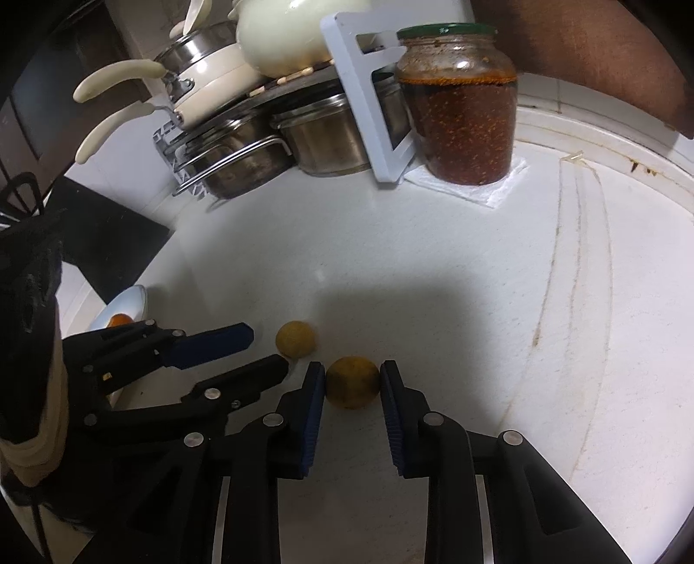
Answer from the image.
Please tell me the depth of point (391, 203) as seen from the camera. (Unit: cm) About 22.4 centimeters from the camera.
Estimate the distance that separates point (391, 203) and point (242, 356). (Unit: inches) I'd say 6.9 inches.
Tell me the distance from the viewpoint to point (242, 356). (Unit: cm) Point (242, 356) sits about 17.4 centimeters away.
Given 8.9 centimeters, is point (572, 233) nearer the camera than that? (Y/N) N.
